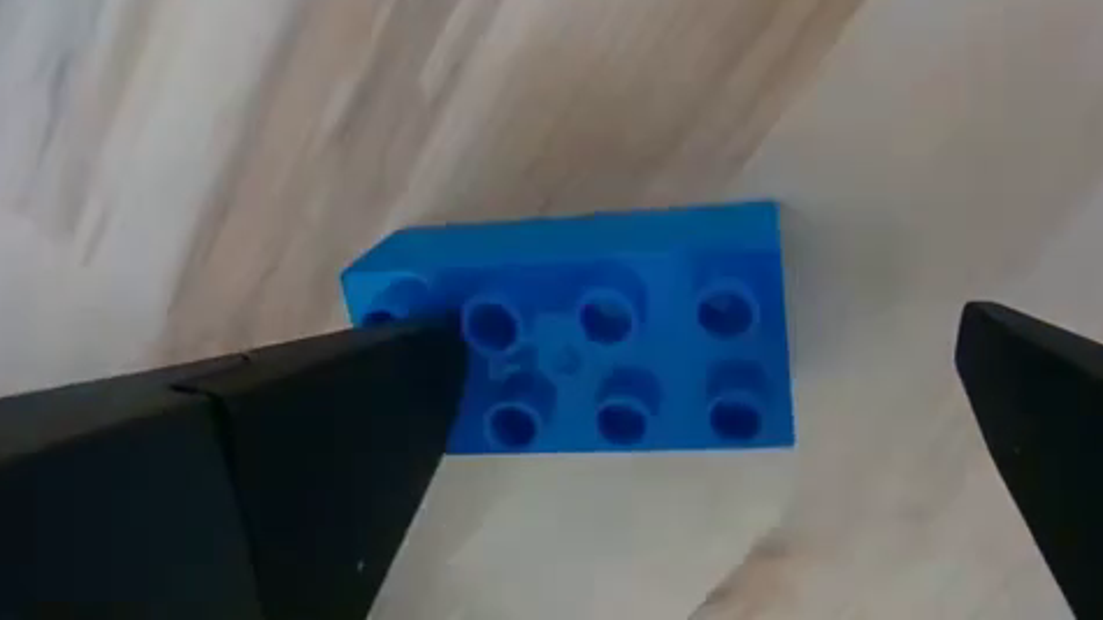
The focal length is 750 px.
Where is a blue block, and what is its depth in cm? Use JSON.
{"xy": [618, 307], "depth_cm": 10.9}
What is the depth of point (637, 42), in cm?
12.0
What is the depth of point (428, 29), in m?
0.124
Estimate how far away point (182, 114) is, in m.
0.135
